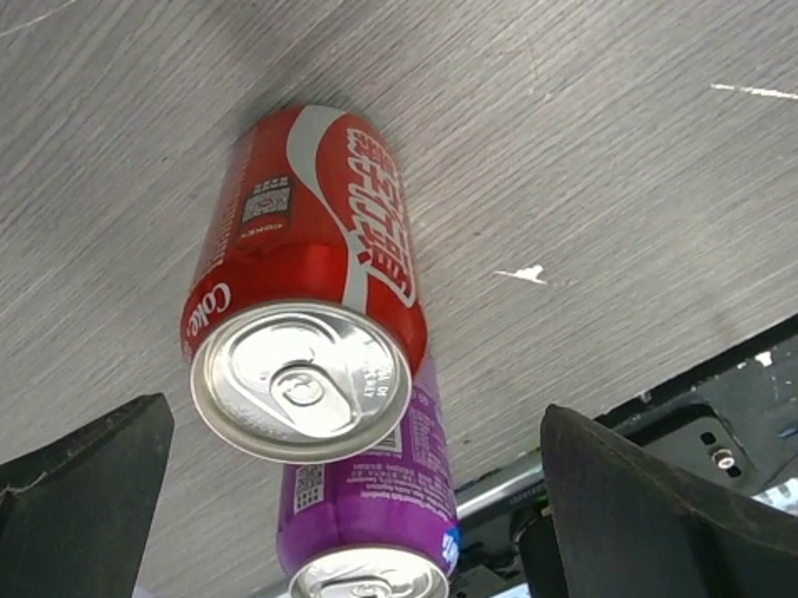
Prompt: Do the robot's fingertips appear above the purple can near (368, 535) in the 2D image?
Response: Yes.

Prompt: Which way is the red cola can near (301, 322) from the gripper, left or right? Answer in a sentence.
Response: Relative to my fingers, the red cola can near (301, 322) is on my left.

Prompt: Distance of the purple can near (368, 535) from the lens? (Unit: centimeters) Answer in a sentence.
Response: The camera is separated from the purple can near (368, 535) by 21.0 cm.

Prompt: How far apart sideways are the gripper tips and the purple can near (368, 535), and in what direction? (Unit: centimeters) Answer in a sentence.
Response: The side-to-side move that centers the gripper on the purple can near (368, 535) is 0.4 cm right.

